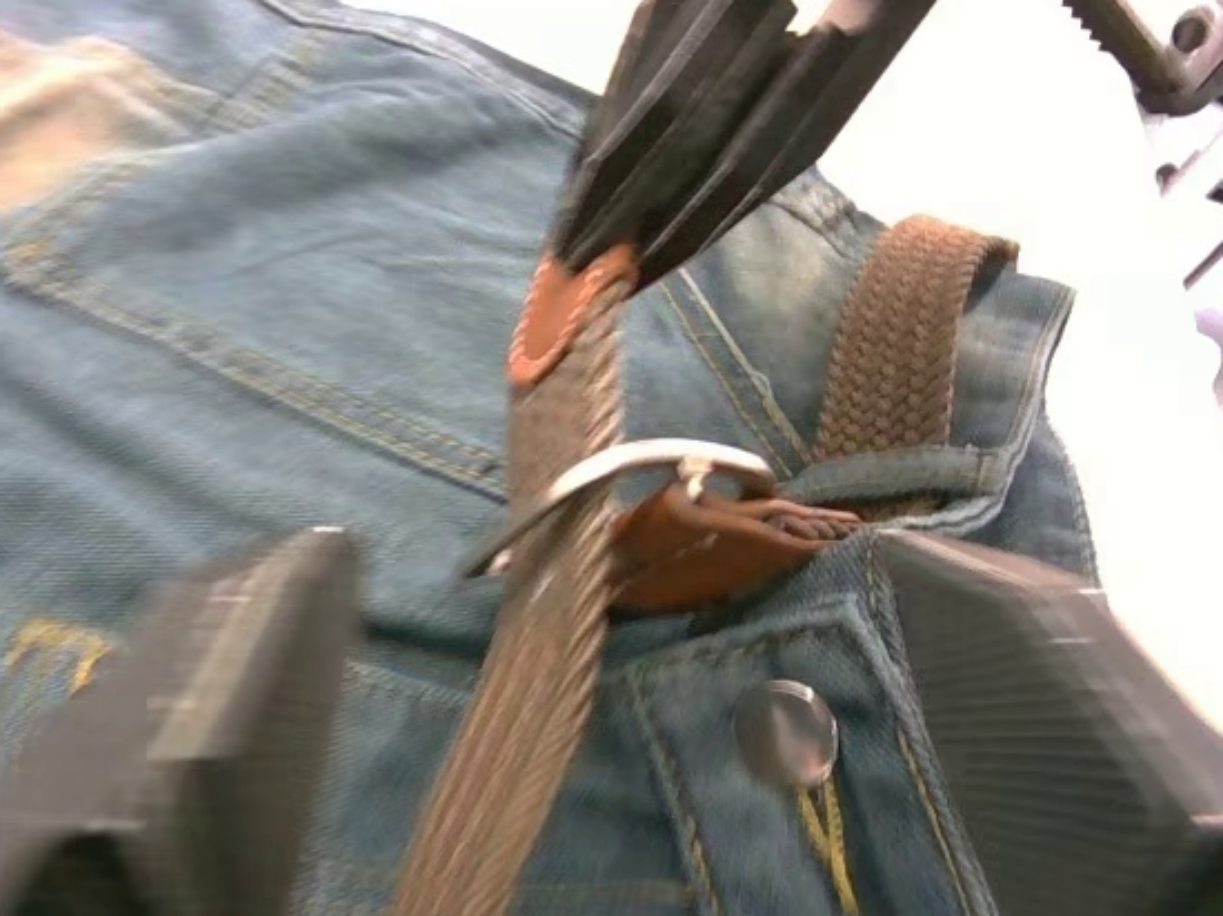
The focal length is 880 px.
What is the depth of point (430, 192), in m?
0.27
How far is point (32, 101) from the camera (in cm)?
25.4
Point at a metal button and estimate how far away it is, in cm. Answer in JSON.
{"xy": [783, 723], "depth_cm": 15.2}
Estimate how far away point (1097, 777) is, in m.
0.07
